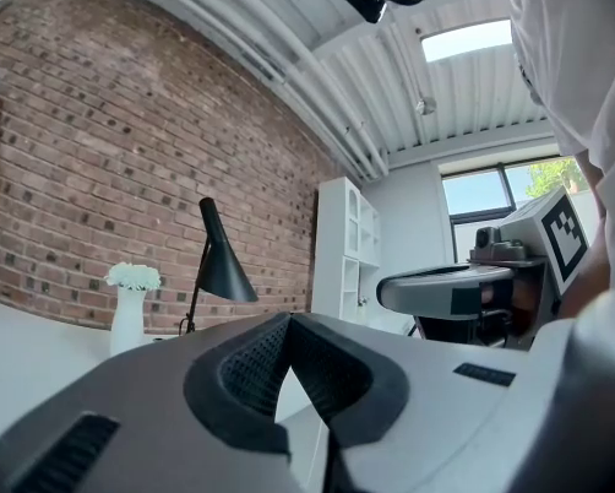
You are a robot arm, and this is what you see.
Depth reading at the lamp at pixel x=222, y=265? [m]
Around 0.39 m.
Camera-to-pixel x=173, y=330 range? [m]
Around 0.68 m.
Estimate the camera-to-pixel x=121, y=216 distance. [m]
Around 0.52 m.
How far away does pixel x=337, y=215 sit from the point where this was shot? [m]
Around 1.49 m.
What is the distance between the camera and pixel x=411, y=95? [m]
Around 1.57 m.
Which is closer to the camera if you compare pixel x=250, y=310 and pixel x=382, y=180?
Pixel x=250, y=310.
